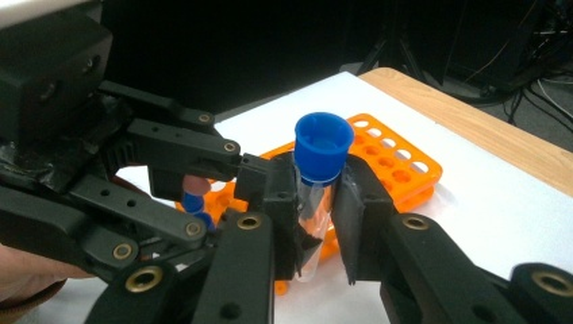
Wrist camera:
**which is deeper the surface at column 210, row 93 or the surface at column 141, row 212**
It would be the surface at column 210, row 93.

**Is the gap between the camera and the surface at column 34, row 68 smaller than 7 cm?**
No

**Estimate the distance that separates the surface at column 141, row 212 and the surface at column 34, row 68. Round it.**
It's about 5 cm.

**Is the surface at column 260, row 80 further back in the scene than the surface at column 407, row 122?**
Yes

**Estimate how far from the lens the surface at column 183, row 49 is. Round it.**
It's about 92 cm away.

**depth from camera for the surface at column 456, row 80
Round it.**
Approximately 141 cm.

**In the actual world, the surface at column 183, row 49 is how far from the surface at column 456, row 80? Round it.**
My estimate is 124 cm.

